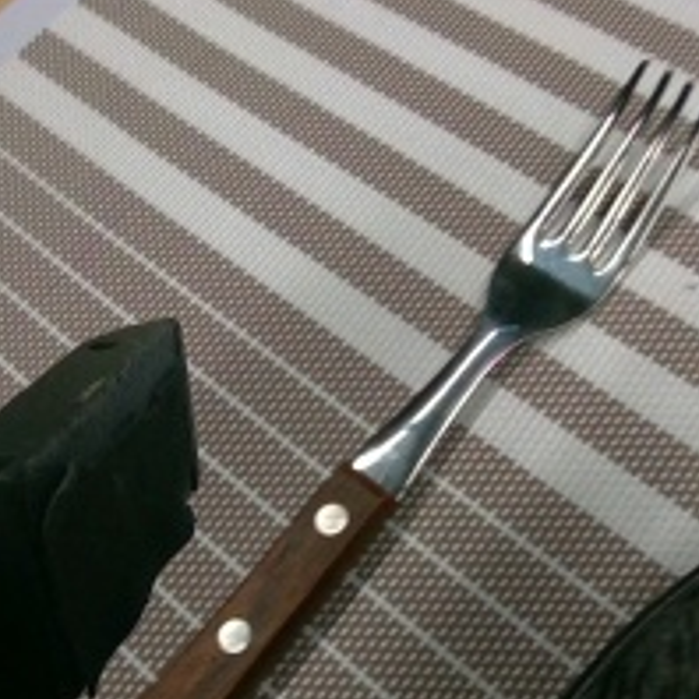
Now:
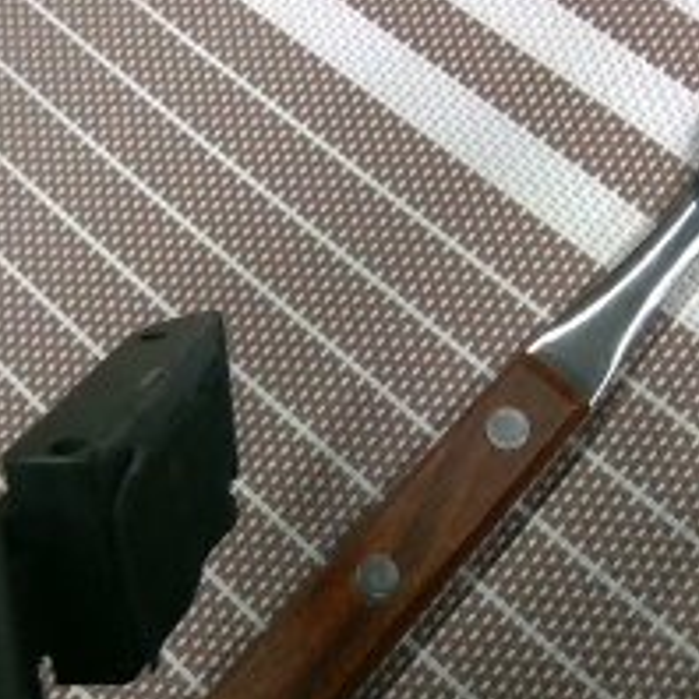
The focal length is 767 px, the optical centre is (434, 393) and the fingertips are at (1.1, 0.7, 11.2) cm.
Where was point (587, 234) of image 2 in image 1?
[405, 368]
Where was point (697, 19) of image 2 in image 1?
[487, 203]
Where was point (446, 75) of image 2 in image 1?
[302, 254]
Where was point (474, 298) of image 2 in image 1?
[321, 421]
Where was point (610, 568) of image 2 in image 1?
[422, 623]
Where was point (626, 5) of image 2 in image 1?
[435, 195]
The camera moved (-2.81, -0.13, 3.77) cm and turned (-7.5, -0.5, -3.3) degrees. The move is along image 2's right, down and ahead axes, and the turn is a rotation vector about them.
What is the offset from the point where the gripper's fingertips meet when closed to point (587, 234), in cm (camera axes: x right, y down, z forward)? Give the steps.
Same point in image 1: (405, 368)
Lens distortion: small
With the camera's turn undone = (405, 368) rotated by (7.5, 0.5, 3.3) degrees = (416, 265)
Disparity in x = 416 − 587 = -171 px
Pixels from centre = 416 − 434 = -18 px
Depth = (focal length × move right − pixels from centre × move ahead) / disparity = (767 × (-2.81) − (-18) × 3.77) / (-171) = (-2155.27 − (-67.86)) / (-171) = -2087.41 / (-171) = 12.2 cm
Right of the camera = (x − centre x) × depth / focal length = (587 − 434) × 12.2 / 767 = 2.4 cm
Down from the camera = (y − centre y) × depth / focal length = (234 − 393) × 12.2 / 767 = -2.5 cm
Offset = (right, down, depth) − fingertips = (2.4, -2.5, 12.2) − (1.1, 0.7, 11.2) = (1.3, -3.2, 1.0) cm
Between the fingers? no
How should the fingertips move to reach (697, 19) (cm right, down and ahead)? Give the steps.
Same point in image 1: (487, 203)
Lens distortion: small
With the camera's turn undone = (487, 203) rotated by (7.5, 0.5, 3.3) degrees = (510, 96)
Disparity in x = 510 − 697 = -187 px
Pixels from centre = 510 − 434 = 76 px
Depth = (focal length × move right − pixels from centre × move ahead) / disparity = (767 × (-2.81) − 76 × 3.77) / (-187) = (-2155.27 − 286.52) / (-187) = -2441.79 / (-187) = 13.1 cm
Right of the camera = (x − centre x) × depth / focal length = (697 − 434) × 13.1 / 767 = 4.5 cm
Down from the camera = (y − centre y) × depth / focal length = (19 − 393) × 13.1 / 767 = -6.4 cm
Offset = (right, down, depth) − fingertips = (4.5, -6.4, 13.1) − (1.1, 0.7, 11.2) = (3.4, -7.1, 1.9) cm
Between the fingers? no
